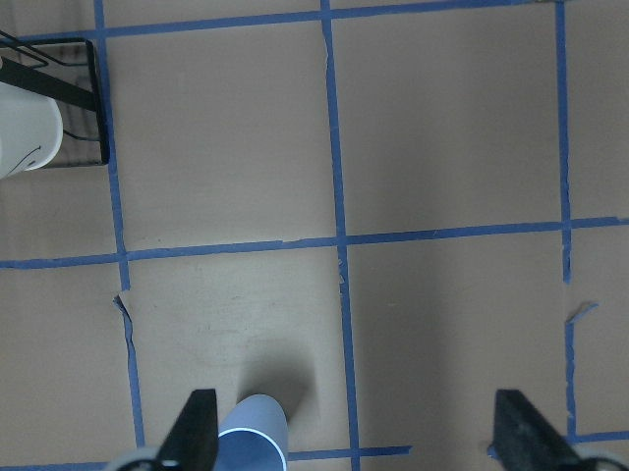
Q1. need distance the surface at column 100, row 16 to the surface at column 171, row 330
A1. 0.349 m

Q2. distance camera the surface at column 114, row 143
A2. 0.494 m

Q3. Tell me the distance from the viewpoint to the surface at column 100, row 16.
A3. 0.484 m

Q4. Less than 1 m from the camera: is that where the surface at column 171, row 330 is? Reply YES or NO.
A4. YES

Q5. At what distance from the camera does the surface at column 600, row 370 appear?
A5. 0.498 m

